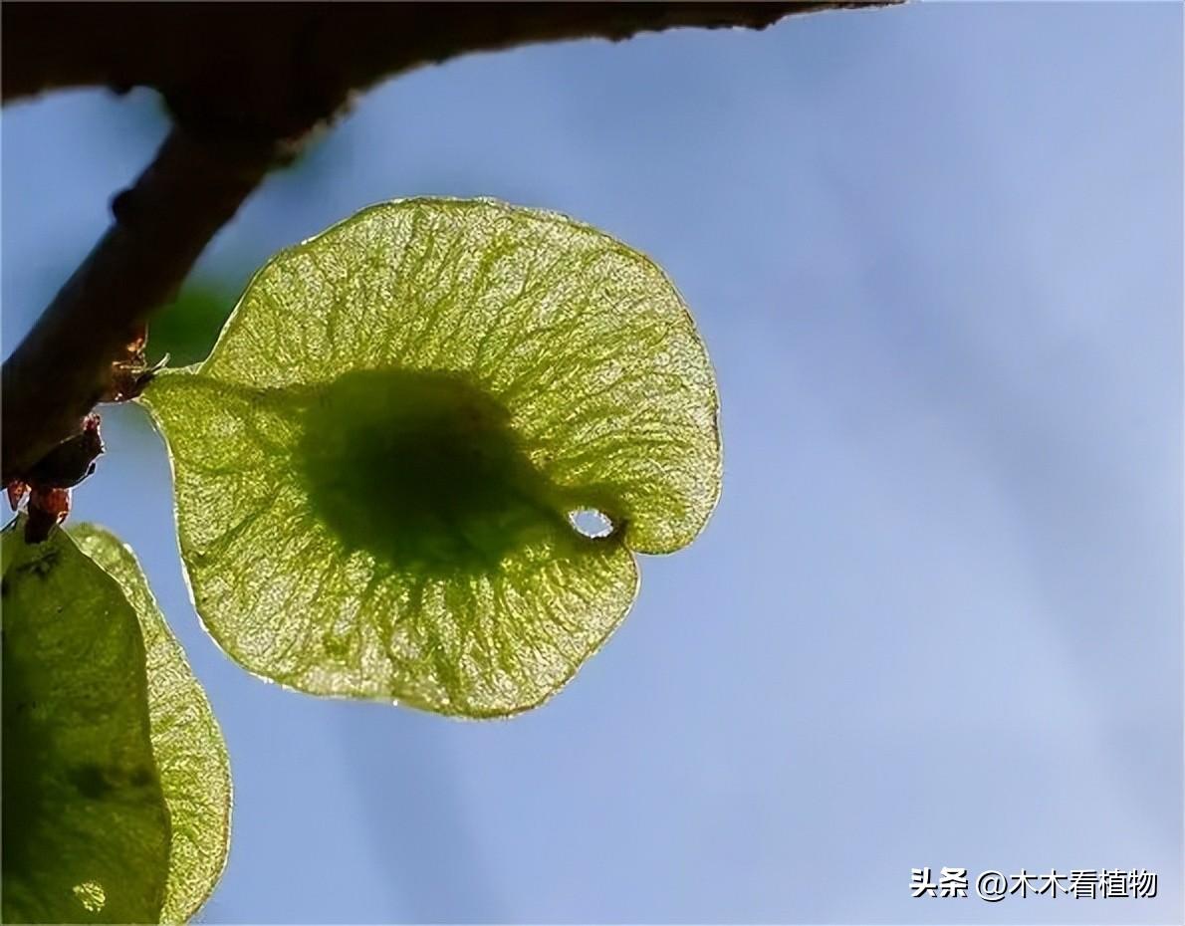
Q: Do you know how wide the green winged seed @ [438, 455] is, in mm?
A: 14
Q: What is the distance between the camera and the green winged seed @ [438, 455], in mm?
A: 54
